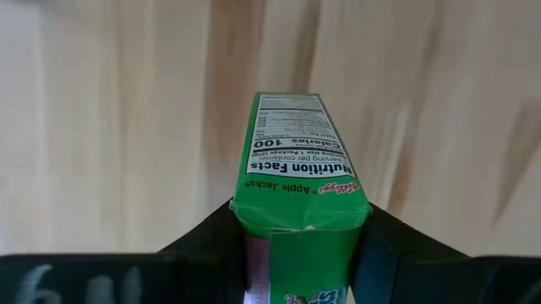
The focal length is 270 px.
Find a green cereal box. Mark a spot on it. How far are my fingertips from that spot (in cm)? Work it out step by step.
Where the fingertips would meet: pixel (297, 202), depth ≈ 11.0 cm
Green cereal box: pixel (301, 206), depth ≈ 7.4 cm
Forward = object depth − fingertip depth = 7.4 − 11.0 = -3.6 cm
Right of the fingertips ≈ -0.2 cm
Down from the fingertips ≈ -0.5 cm
Total distance = √(forward² + right² + down²) = √((-3.6)² + (-0.2)² + (-0.5)²) = 3.6 cm
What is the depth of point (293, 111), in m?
0.121
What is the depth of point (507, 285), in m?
0.037
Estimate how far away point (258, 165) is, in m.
0.087
